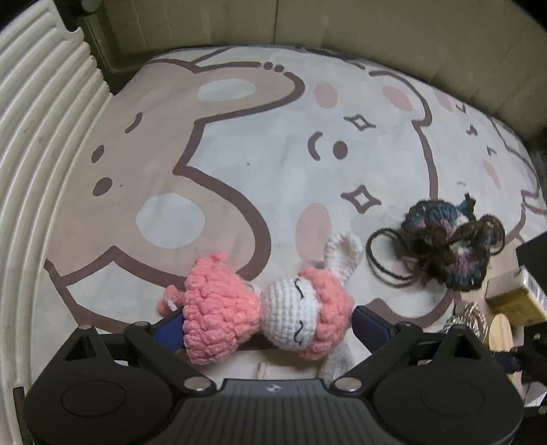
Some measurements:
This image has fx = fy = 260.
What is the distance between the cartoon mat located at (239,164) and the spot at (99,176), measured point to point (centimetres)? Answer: 14.4 centimetres
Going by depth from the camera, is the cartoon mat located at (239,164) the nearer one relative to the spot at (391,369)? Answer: no
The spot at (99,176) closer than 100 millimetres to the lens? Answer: no
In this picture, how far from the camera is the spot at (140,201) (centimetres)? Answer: 19.0 centimetres
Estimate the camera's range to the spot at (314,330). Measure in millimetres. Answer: 127 millimetres
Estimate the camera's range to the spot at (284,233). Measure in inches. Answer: 7.6 inches
